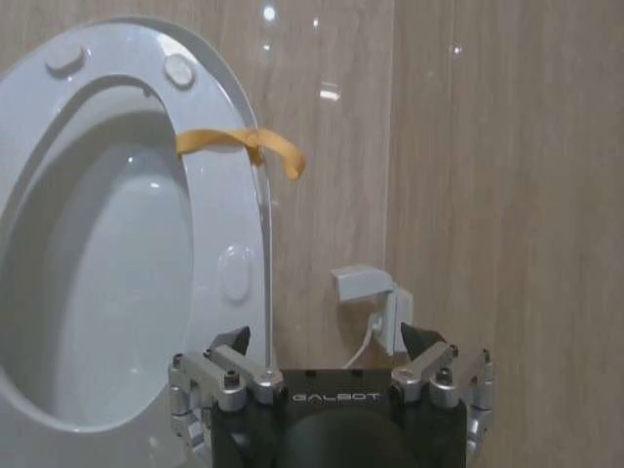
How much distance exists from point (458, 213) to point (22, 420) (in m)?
0.605

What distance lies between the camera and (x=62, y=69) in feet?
1.200

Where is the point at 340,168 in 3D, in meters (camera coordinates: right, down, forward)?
(0.063, -0.123, 0.765)

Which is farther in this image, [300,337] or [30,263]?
[300,337]

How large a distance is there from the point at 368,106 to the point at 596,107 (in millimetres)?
494

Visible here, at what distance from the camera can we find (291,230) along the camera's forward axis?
74.0cm

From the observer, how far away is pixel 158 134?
0.414 m

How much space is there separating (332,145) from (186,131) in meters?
0.442

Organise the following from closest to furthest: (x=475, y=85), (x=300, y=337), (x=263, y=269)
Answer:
(x=263, y=269), (x=475, y=85), (x=300, y=337)

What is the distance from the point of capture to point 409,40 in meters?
0.728

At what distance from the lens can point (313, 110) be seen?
2.490 ft

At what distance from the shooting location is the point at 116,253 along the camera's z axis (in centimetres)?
41.1

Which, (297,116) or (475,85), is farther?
(297,116)

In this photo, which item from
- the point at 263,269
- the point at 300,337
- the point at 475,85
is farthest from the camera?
the point at 300,337

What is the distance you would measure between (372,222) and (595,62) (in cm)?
47.6

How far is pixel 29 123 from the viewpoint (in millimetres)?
353

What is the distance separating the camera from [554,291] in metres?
0.385

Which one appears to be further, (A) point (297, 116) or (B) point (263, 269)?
(A) point (297, 116)

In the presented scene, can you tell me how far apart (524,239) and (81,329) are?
58.3 cm

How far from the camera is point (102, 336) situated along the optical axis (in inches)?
15.59

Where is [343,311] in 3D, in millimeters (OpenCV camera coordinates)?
(70, 135, 763)

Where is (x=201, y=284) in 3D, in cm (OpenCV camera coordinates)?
(-12.0, 3.8, 33.6)

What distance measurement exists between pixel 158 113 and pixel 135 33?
74 mm
